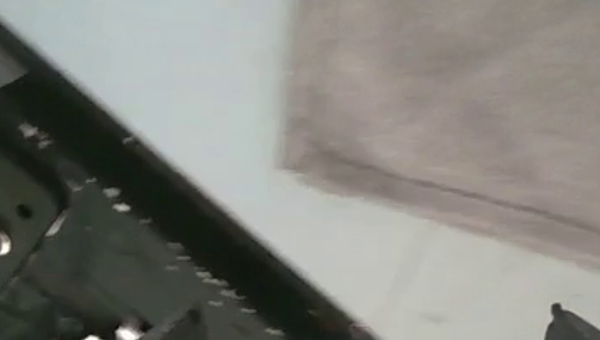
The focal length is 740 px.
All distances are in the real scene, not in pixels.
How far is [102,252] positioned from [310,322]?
0.08m

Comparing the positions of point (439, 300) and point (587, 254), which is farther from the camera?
point (439, 300)

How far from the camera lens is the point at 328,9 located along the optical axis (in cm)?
21.9

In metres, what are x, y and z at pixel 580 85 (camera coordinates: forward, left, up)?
(0.206, -0.081, 0.024)

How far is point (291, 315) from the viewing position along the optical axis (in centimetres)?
27.7

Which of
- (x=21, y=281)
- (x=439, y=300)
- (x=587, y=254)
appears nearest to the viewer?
(x=587, y=254)

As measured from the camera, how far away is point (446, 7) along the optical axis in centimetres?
20.9

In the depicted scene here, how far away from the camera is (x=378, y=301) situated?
261 millimetres

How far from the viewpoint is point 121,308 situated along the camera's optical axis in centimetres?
29.5

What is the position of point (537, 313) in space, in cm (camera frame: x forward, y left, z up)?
(24.3, -8.2, -5.0)

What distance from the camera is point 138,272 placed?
284 millimetres

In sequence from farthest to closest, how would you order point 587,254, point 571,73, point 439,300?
1. point 439,300
2. point 587,254
3. point 571,73

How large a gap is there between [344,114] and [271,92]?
0.079 ft

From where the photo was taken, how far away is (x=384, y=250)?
0.820 feet

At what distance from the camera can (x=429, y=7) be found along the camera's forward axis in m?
0.21

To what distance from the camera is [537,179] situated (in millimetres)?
222

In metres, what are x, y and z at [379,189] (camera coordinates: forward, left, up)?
(0.240, -0.027, -0.007)

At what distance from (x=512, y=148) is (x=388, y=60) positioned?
4.6 centimetres

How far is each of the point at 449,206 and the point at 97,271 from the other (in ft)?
0.46

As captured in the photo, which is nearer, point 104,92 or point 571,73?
point 571,73

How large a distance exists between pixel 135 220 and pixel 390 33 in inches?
4.65
